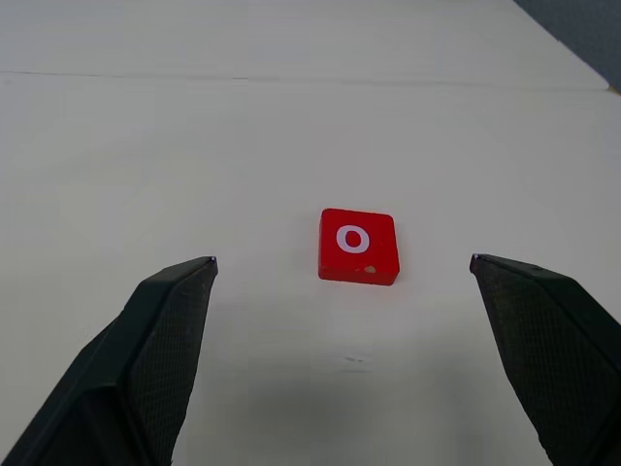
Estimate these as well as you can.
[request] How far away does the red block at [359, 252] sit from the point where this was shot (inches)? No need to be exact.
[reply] Roughly 7 in
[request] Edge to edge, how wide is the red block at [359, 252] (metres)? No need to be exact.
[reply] Roughly 0.03 m
